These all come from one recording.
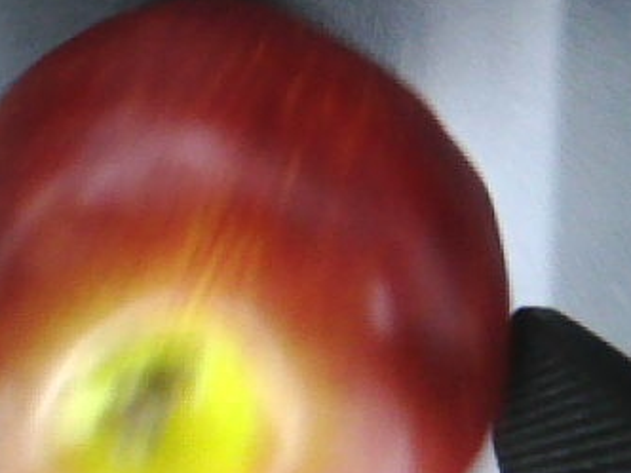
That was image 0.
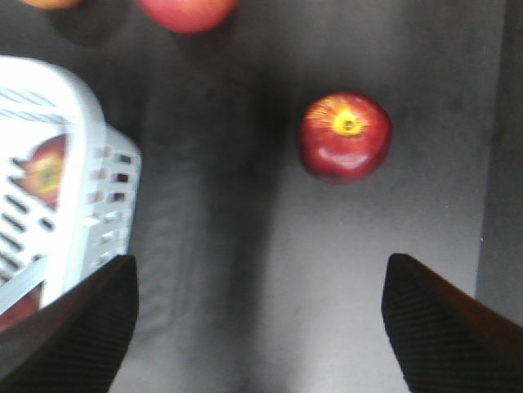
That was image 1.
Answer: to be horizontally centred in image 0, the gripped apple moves right.
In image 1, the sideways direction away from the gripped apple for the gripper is left.
